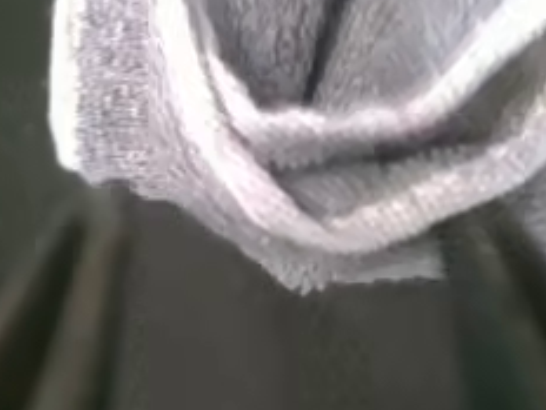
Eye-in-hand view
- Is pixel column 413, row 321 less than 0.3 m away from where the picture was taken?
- Yes
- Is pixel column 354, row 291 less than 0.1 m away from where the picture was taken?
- No
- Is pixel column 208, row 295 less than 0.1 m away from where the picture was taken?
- No
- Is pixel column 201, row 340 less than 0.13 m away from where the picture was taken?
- No
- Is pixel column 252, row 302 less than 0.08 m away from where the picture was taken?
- No
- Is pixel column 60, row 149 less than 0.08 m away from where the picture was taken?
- No
